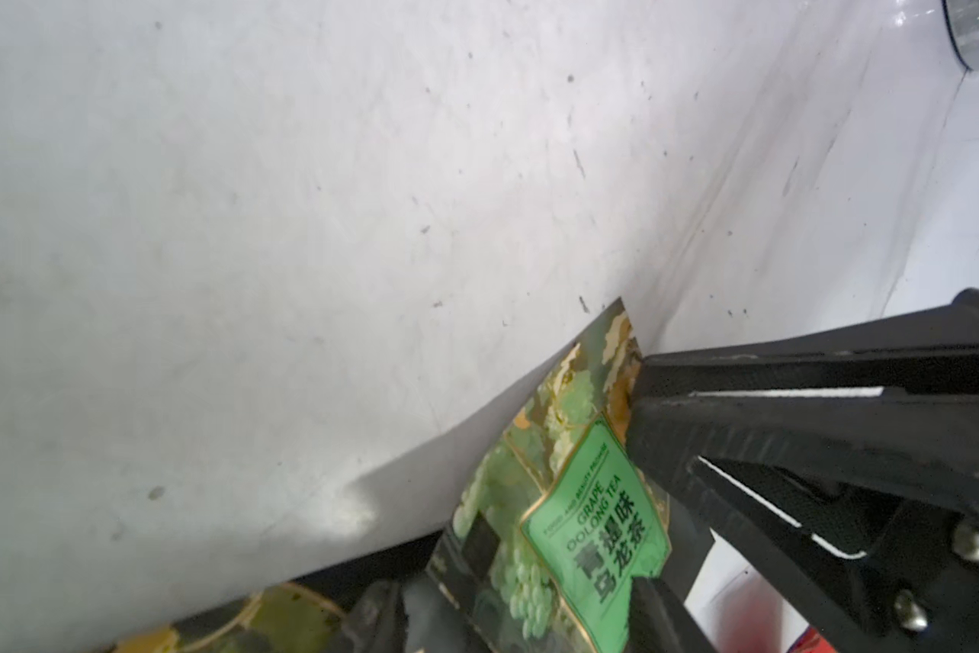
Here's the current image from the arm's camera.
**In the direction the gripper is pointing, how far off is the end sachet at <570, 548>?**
1.7 cm more.

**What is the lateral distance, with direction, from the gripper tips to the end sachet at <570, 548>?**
1.5 cm right to line up with the end sachet at <570, 548>.

